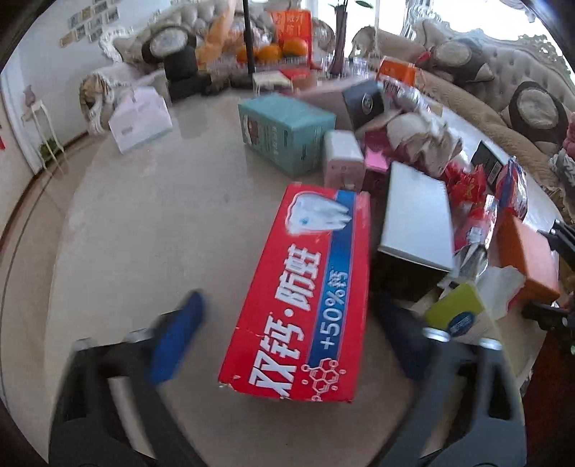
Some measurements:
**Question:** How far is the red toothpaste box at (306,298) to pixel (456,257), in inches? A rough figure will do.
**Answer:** Between the red toothpaste box at (306,298) and pixel (456,257), the distance is 4 inches.

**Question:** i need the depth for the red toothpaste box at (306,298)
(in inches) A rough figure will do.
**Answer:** Judging by eye, the red toothpaste box at (306,298) is 3 inches from the camera.

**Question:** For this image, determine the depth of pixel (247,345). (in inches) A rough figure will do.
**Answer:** The estimated depth of pixel (247,345) from the camera is 3 inches.

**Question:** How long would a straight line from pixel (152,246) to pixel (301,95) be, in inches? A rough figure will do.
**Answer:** The vector from pixel (152,246) to pixel (301,95) has a length of 8 inches.

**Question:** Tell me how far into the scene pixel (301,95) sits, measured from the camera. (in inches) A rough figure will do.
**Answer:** Along the camera's viewing axis, pixel (301,95) is 8 inches out.

